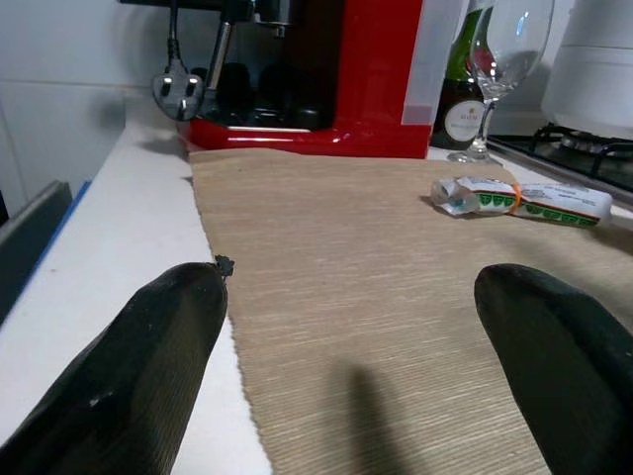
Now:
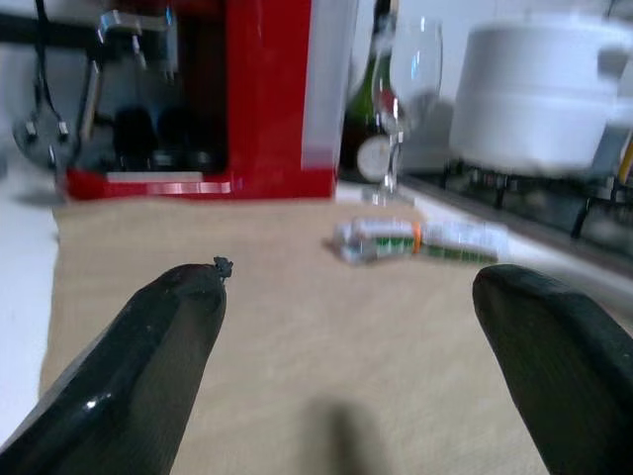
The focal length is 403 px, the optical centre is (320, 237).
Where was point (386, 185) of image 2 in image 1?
[475, 148]
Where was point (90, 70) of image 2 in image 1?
[222, 29]
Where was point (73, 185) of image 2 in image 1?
[196, 133]
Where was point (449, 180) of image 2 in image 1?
[539, 145]
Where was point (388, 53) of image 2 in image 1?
[488, 13]
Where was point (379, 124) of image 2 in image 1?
[473, 86]
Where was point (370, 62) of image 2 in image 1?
[467, 22]
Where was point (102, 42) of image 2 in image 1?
[236, 5]
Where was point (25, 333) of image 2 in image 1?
[193, 251]
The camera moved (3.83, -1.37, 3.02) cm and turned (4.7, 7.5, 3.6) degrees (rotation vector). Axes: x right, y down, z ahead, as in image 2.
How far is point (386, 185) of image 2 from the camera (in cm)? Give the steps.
In image 1: (475, 148)
Lens distortion: small
Without the rotation = (475, 148) rotated by (-4.7, -7.5, -3.6) degrees = (411, 178)
Shift in x = 411 − 386 = 25 px
Pixels from centre = 411 − 320 = 91 px
Depth = (focal length × move right − pixels from centre × move ahead) ÷ shift = (403 × 3.83 − 91 × 3.02) ÷ 25 = (1543.49 − 274.82) ÷ 25 = 1268.67 ÷ 25 = 50.7 cm
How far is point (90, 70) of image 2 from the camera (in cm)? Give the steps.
In image 1: (222, 29)
Lens distortion: small
Without the rotation = (222, 29) rotated by (-4.7, -7.5, -3.6) degrees = (157, 70)
Shift in x = 157 − 90 = 67 px
Pixels from centre = 157 − 320 = -163 px
Depth = (focal length × move right − pixels from centre × move ahead) ÷ shift = (403 × 3.83 − (-163) × 3.02) ÷ 67 = (1543.49 − (-492.26)) ÷ 67 = 2035.75 ÷ 67 = 30.4 cm
